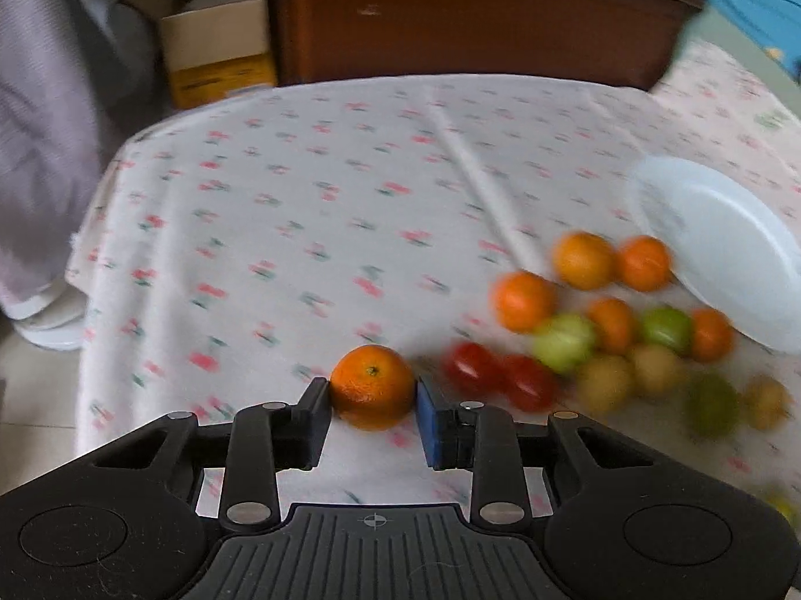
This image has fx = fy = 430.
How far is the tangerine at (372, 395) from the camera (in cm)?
15.2
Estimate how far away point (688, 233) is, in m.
0.258
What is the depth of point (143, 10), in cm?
37.9
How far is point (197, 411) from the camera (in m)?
0.169
